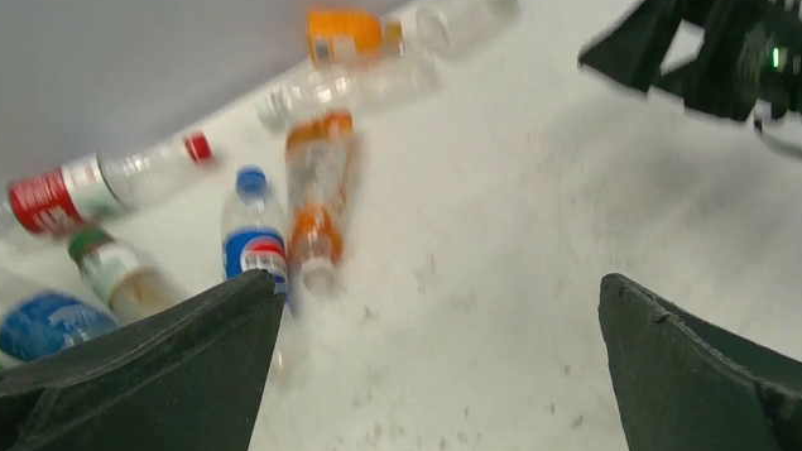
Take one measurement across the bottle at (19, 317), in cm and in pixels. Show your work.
True span: about 6.9 cm
Opposite edges: (5, 354), (34, 283)
Apparent span = sqrt((34 - 5)^2 + (354 - 283)^2) = 77 px
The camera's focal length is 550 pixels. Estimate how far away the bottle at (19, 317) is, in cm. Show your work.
Depth = focal length * true span / apparent span = 550 * 6.9 / 77 = 49.3 cm
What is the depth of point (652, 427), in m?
0.107
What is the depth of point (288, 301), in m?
0.528
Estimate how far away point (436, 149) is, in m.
0.619
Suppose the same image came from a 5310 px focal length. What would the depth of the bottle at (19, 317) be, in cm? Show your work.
Depth = focal length * true span / apparent span = 5310 * 6.9 / 77 = 475.8 cm
